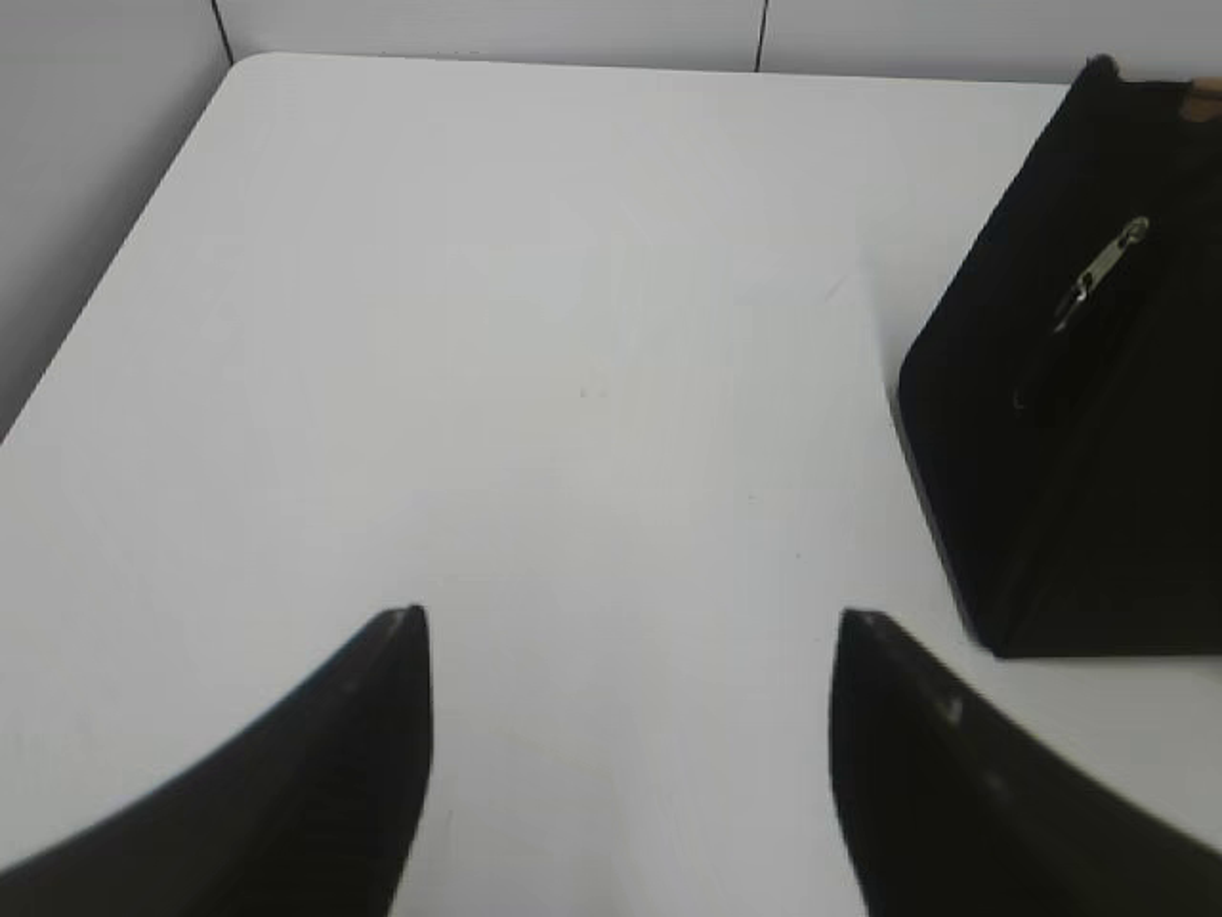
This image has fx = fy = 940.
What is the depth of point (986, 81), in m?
0.674
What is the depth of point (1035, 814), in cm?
7.7
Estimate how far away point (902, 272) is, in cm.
51.2
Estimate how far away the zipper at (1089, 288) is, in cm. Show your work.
Real span ≈ 8.0 cm
Edge pixels: (1014, 405), (1137, 216)
Span in pixels = √((1137 - 1014)² + (405 - 216)²) = 225 px
Depth = focal length × real span / span in pixels = 940 × 8.0 / 225 = 33.4 cm
